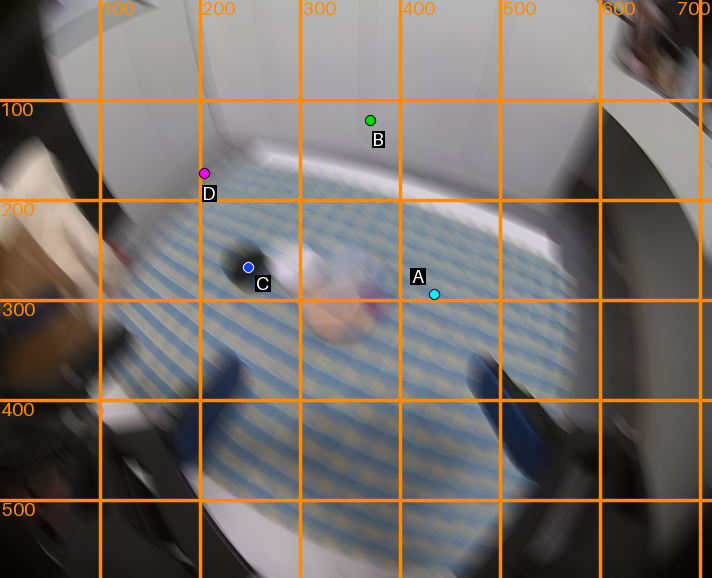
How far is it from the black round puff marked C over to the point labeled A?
0.219m
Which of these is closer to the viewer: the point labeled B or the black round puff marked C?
the black round puff marked C
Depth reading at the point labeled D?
1.185m
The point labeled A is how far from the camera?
0.300m
